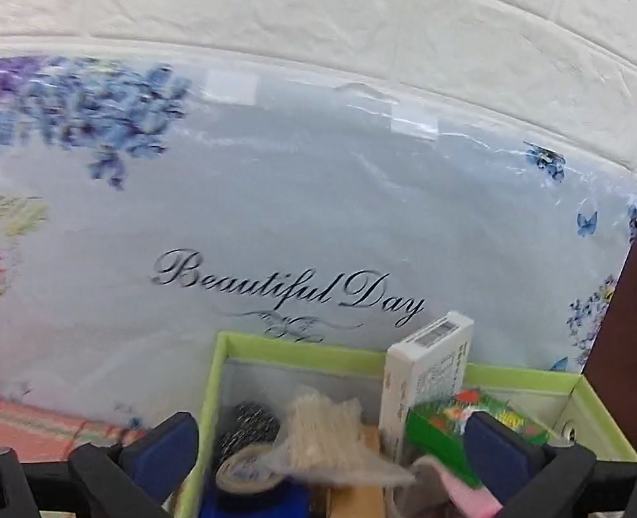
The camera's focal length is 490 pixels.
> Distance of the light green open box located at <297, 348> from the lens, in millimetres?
318 millimetres
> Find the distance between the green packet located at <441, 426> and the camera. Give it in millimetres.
253 millimetres
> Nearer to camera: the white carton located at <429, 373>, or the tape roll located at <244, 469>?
The tape roll
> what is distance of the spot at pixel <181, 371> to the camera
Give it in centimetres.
32.7 centimetres
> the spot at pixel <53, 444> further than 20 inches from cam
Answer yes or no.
No
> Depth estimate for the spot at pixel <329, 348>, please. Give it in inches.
12.6 inches
